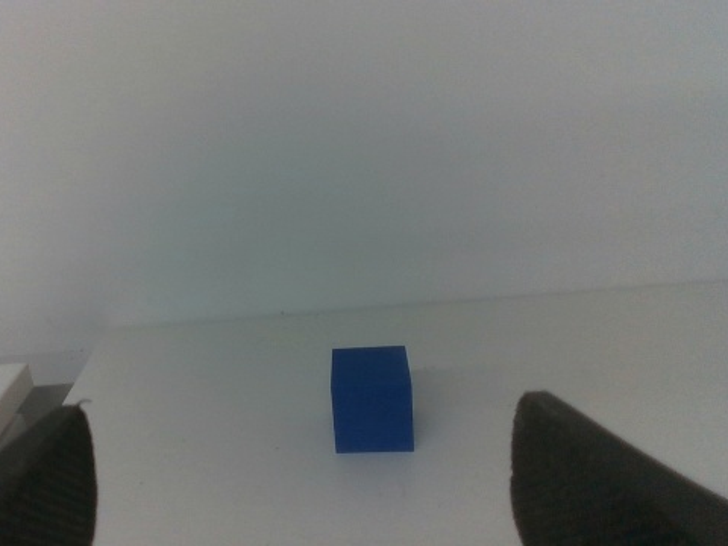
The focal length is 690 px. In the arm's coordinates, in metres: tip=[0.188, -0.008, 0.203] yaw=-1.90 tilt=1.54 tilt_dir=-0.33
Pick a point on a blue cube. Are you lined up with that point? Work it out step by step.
Blue cube: pixel (369, 370)
Where the gripper would land if it went straight down: below the picture
Offset right in the picture ~ 0.045 m
Offset up in the picture ~ 0.287 m
Picture right, in the arm's axes = (cos(yaw), sin(yaw)) = (cos(-1.90), sin(-1.90)) = (-0.323, -0.946)
Picture up, in the arm's axes = (-sin(yaw), cos(yaw)) = (0.946, -0.323)
Move = offset right * picture right + offset up * picture up = 0.045 * (-0.323, -0.946) + 0.287 * (0.946, -0.323) = (0.257, -0.135) m
Goal = tip + move = (0.188, -0.008) + (0.257, -0.135) = (0.445, -0.143) m
Length of the move = sqrt(0.257**2 + (-0.135)**2) = 0.290 m
Lined up (within 0.02 m)? 0.290 >= 0.02, so no
